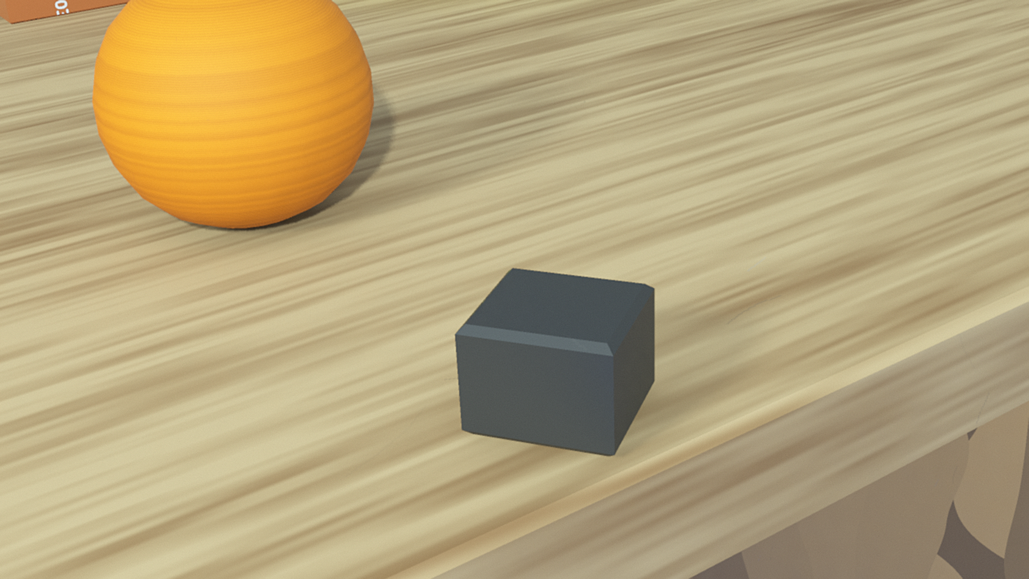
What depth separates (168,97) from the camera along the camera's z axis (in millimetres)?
289

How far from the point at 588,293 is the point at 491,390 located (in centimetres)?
2.4

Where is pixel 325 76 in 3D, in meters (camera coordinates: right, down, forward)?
(-0.042, -0.048, 0.299)

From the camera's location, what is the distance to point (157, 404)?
9.88 inches

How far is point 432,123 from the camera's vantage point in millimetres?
389

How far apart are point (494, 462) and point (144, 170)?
121mm

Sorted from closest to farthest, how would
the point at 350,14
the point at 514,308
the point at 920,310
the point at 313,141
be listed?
1. the point at 514,308
2. the point at 920,310
3. the point at 313,141
4. the point at 350,14

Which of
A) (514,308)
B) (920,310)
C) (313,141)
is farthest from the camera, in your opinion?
(313,141)

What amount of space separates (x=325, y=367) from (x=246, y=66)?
2.87 inches

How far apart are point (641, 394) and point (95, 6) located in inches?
14.68

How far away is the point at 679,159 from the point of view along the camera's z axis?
0.354 meters

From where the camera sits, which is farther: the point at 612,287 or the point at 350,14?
the point at 350,14

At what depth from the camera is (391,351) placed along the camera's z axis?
265 mm

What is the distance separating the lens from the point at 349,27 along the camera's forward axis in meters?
0.314

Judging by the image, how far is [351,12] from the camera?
0.510m

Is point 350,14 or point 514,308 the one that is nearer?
point 514,308

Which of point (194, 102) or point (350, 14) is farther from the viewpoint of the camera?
point (350, 14)

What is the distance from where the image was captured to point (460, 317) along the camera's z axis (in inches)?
10.93

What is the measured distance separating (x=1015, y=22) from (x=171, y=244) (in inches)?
11.82

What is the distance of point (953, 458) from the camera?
32.61 inches

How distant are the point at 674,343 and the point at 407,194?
10.3 centimetres

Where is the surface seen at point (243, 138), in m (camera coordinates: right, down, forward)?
(-0.059, -0.033, 0.292)

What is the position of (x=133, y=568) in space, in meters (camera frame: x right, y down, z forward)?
(-0.059, 0.043, 0.206)
